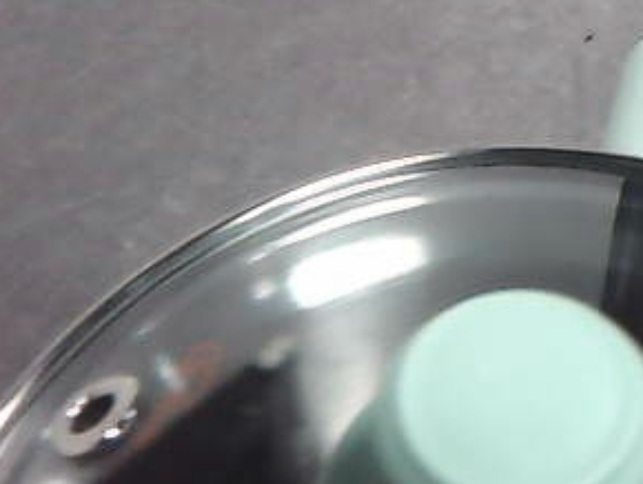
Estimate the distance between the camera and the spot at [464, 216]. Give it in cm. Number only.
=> 19.4
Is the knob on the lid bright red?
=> No, it's pale mint green.
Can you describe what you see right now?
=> I see part of a clear glass lid with a mint-green knob and a small metal-ringed vent hole, against a grey surface, with a bit of something pale green at the right edge.
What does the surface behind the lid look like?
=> It is a mottled grey with a small dark speck near the top right.
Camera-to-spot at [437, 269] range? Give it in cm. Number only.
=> 19.3
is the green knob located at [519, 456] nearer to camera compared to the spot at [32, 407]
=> Yes.
